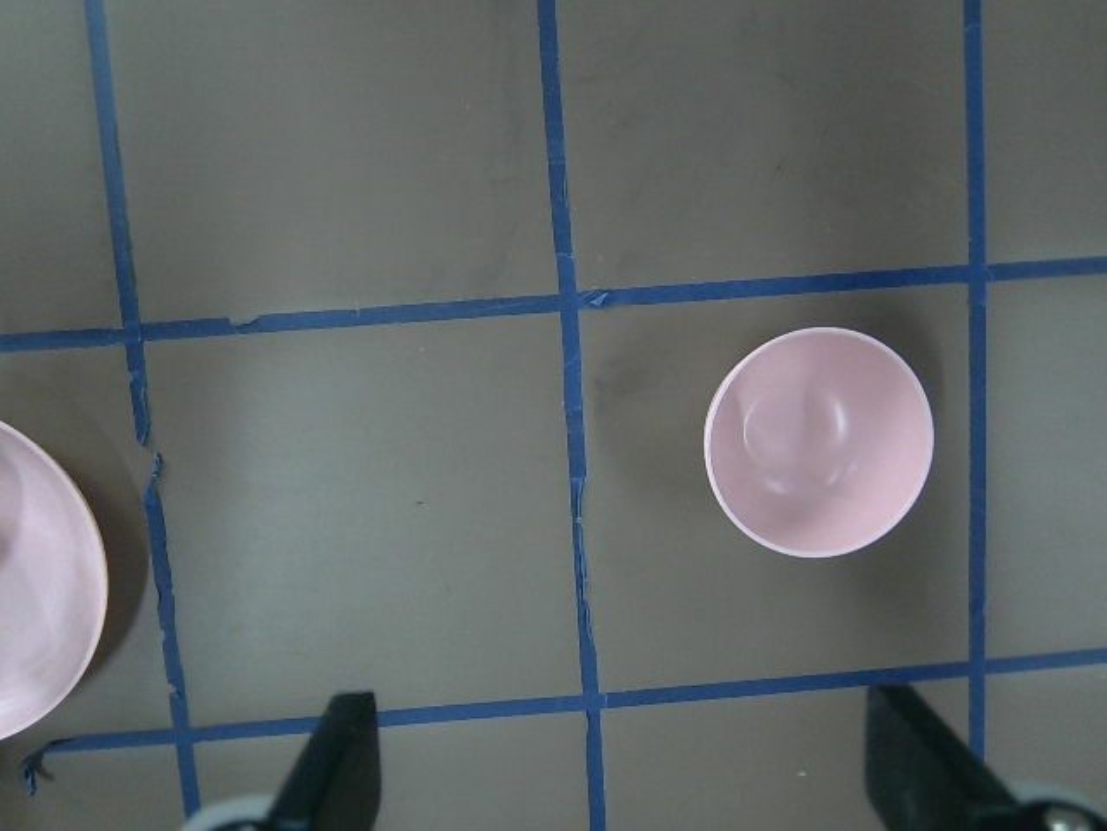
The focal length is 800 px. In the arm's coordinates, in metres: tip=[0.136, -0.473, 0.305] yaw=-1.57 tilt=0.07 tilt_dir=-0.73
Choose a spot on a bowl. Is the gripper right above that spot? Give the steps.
Bowl: pixel (820, 425)
Spot straight below the gripper: (559, 489)
Offset right in the image ≈ 0.150 m
Offset up in the image ≈ 0.035 m
Image right, in the arm's axes = (cos(yaw), sin(yaw)) = (cos(-1.57), sin(-1.57)) = (0.001, -1.000)
Image up, in the arm's axes = (-sin(yaw), cos(yaw)) = (1.000, 0.001)
Move = offset right * image right + offset up * image up = 0.150 * (0.001, -1.000) + 0.035 * (1.000, 0.001) = (0.035, -0.150) m
Target = tip + move = (0.136, -0.473) + (0.035, -0.150) = (0.171, -0.623) m
Length of the move = sqrt(0.035^2 + (-0.150)^2) = 0.154 m
Lined up (within 0.02 m)? 0.154 >= 0.02, so no
